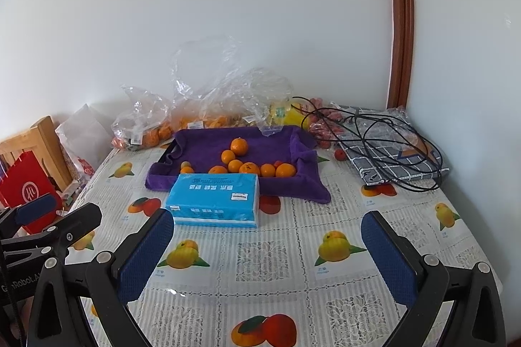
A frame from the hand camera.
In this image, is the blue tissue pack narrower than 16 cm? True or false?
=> True.
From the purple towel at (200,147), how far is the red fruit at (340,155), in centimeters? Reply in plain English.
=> Around 35.6 cm, point to point.
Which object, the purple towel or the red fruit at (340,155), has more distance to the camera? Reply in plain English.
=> The purple towel is deeper.
